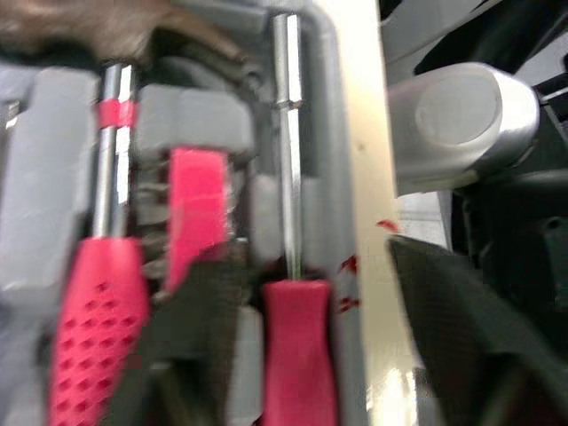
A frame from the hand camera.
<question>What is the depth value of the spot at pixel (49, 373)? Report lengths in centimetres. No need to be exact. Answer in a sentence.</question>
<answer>The spot at pixel (49, 373) appears at a camera distance of 9 cm.</answer>
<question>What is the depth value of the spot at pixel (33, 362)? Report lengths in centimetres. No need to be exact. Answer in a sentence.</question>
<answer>The spot at pixel (33, 362) appears at a camera distance of 9 cm.</answer>
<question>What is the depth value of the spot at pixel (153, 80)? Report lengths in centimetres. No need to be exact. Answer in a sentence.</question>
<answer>The spot at pixel (153, 80) appears at a camera distance of 11 cm.</answer>
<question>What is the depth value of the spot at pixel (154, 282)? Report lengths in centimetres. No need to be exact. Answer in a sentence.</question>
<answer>The spot at pixel (154, 282) appears at a camera distance of 10 cm.</answer>
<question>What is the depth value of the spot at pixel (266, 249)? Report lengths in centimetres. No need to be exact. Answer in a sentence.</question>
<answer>The spot at pixel (266, 249) appears at a camera distance of 11 cm.</answer>
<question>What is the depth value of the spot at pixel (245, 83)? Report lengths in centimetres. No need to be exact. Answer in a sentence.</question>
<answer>The spot at pixel (245, 83) appears at a camera distance of 12 cm.</answer>
